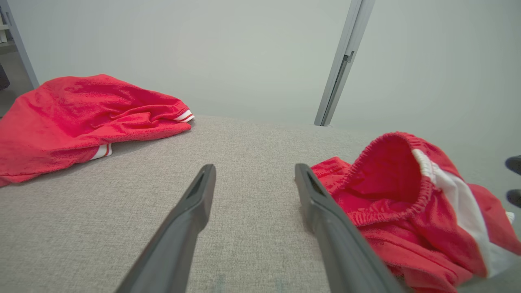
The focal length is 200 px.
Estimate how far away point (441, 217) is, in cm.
15.1
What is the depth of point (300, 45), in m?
0.609
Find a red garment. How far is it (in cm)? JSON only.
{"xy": [429, 219], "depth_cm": 15.3}
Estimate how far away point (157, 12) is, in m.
0.546
